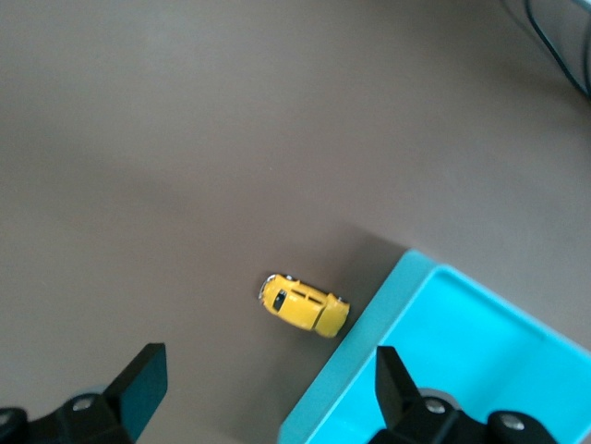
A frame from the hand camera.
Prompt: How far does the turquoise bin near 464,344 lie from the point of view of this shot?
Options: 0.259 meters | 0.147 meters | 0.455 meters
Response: 0.455 meters

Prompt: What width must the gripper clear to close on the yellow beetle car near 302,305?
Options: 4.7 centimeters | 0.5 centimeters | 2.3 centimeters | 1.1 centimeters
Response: 4.7 centimeters

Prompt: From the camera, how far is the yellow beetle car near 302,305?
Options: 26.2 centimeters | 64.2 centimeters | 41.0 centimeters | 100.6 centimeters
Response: 41.0 centimeters

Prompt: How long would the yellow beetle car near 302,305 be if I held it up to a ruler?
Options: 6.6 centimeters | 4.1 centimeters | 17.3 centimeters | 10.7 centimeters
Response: 10.7 centimeters

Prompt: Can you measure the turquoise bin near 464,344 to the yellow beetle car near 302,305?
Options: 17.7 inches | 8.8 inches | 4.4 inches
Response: 8.8 inches

